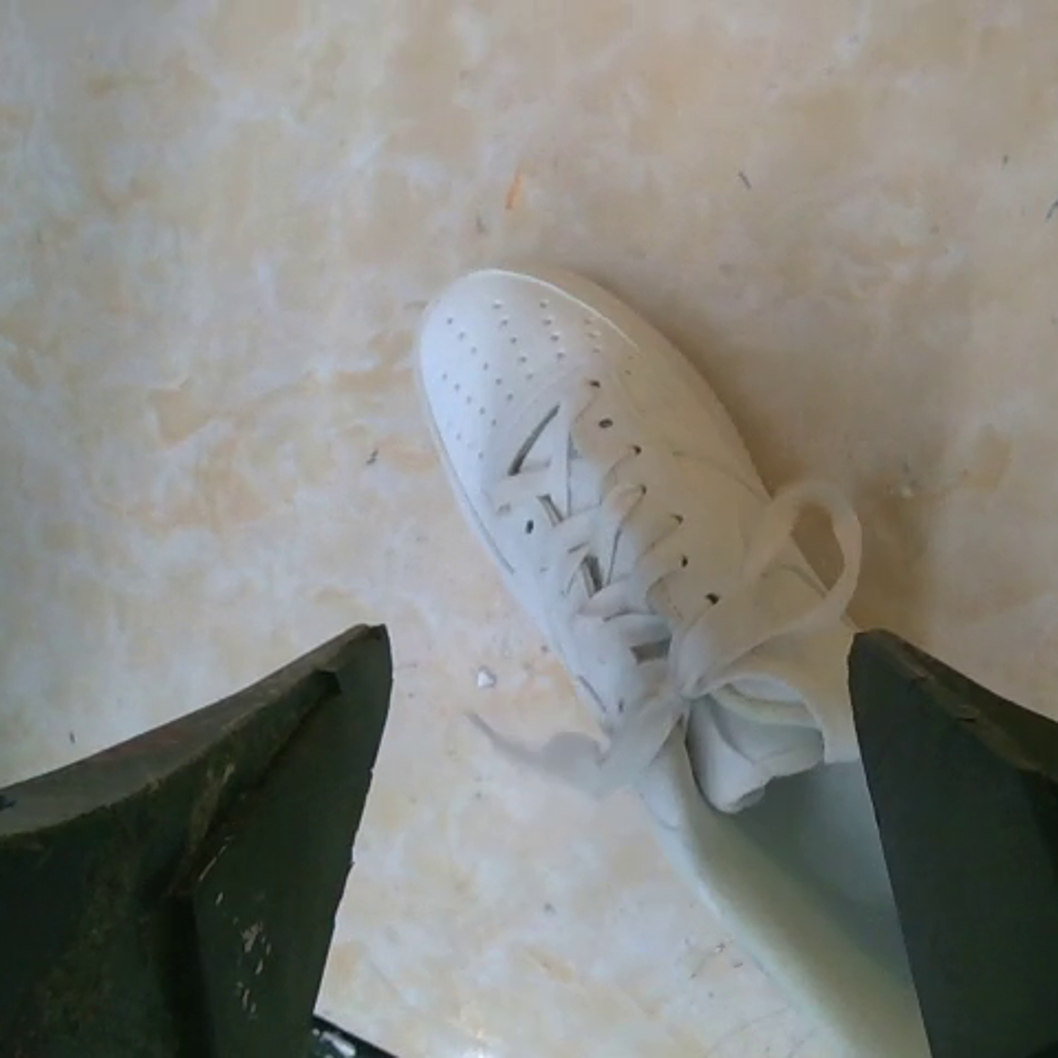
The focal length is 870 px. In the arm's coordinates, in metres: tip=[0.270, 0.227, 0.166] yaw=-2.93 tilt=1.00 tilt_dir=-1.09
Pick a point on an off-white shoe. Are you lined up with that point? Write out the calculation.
Off-white shoe: pixel (605, 474)
Where the gripper would land if it went straight down: (716, 640)
Gap right in the picture: about -0.036 m
Gap up in the picture: about 0.042 m
Picture right, in the arm's axes = (cos(yaw), sin(yaw)) = (cos(-2.93), sin(-2.93)) = (-0.978, -0.210)
Picture up, in the arm's axes = (-sin(yaw), cos(yaw)) = (0.210, -0.978)
Move = gap right * picture right + gap up * picture up = -0.036 * (-0.978, -0.210) + 0.042 * (0.210, -0.978) = (0.044, -0.034) m
Target = tip + move = (0.270, 0.227) + (0.044, -0.034) = (0.314, 0.193) m
Length of the move = sqrt(0.044^2 + (-0.034)^2) = 0.056 m
Lined up (within 0.02 m)? 0.056 >= 0.02, so no
